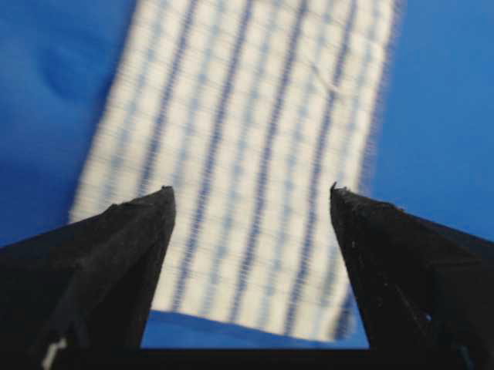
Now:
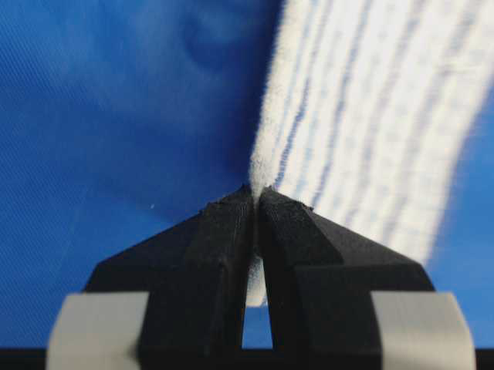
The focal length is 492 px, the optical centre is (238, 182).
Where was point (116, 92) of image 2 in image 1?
out of view
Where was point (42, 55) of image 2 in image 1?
out of view
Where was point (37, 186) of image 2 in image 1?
out of view
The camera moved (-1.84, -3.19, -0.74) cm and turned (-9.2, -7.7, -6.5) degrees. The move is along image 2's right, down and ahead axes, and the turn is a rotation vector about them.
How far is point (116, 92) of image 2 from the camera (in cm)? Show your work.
Same point in image 1: out of view, so can't triangulate
Depth by eye ≈ 21.7 cm
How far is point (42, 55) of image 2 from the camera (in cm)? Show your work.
Same point in image 1: out of view, so can't triangulate
Depth by eye ≈ 21.1 cm
